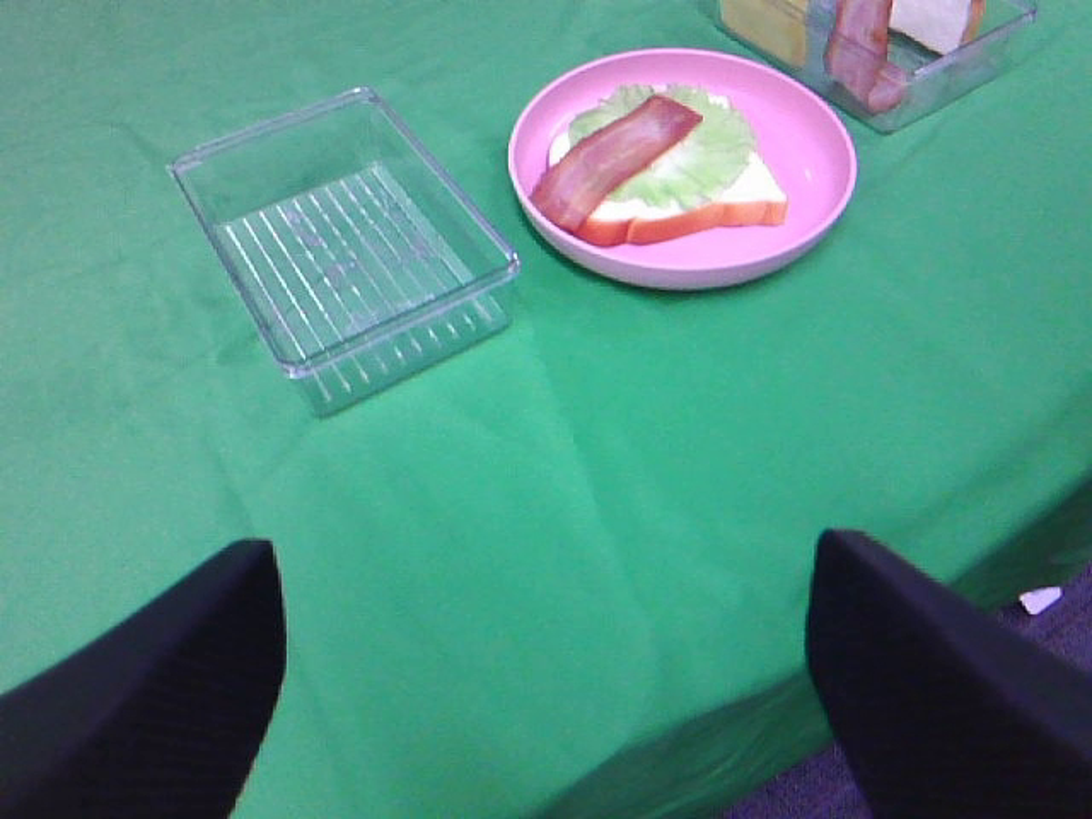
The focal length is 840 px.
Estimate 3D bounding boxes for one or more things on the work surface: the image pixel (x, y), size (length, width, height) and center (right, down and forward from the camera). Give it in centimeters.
1. clear plastic tray: [355, 258]; [19.1, 13.1, 4.9]; [-11.5, -9.7, 48.4] cm

